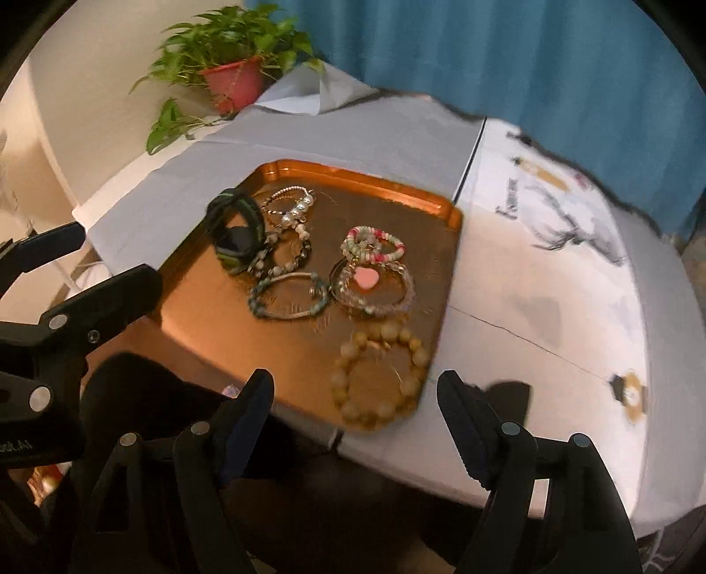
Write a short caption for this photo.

Bracelets on a tray beneath a robot gripper

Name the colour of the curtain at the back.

The curtain is blue.

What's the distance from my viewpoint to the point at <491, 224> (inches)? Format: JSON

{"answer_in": 10.9}

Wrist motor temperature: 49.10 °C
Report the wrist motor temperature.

49.10 °C

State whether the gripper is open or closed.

It is open.

